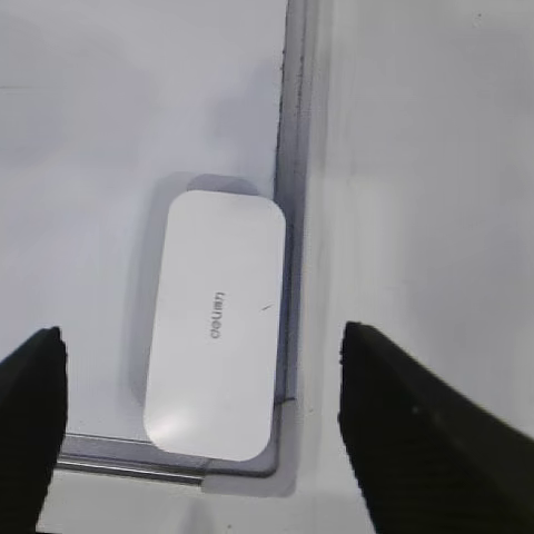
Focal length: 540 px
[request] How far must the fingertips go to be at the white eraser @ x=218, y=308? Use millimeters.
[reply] 145mm
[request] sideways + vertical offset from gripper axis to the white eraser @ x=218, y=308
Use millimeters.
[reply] right: 10mm, then down: 65mm
